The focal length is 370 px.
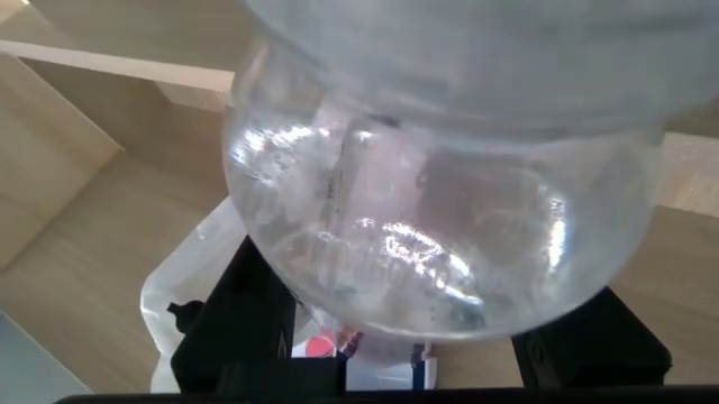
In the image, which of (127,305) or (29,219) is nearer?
(127,305)

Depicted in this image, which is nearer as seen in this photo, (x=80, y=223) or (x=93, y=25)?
(x=93, y=25)

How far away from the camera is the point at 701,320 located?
35.3 centimetres

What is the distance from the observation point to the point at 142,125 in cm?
73.1

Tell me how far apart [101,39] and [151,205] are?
0.913 feet

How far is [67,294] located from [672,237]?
81.1cm

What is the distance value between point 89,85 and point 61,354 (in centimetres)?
44.2

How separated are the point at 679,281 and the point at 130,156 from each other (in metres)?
0.871

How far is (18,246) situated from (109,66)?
1.459ft

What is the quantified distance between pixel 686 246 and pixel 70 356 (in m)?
0.766

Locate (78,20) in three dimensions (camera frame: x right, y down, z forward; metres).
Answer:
(-0.388, -0.248, 0.503)

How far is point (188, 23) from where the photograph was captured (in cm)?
40.5

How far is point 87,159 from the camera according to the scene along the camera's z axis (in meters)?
0.686

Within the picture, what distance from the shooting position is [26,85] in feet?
1.918

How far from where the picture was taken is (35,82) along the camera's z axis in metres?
0.592

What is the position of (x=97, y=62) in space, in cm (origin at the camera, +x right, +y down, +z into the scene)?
(-30.5, -16.1, 42.4)

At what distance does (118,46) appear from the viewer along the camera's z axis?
0.410 meters

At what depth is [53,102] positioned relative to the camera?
2.032 ft

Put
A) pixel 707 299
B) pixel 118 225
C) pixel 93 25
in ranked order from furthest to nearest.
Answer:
pixel 118 225
pixel 93 25
pixel 707 299

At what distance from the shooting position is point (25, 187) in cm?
62.0

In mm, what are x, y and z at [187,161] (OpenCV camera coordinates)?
(-314, -71, 670)

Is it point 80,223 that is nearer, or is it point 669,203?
point 669,203

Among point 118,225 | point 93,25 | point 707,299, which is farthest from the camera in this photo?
point 118,225
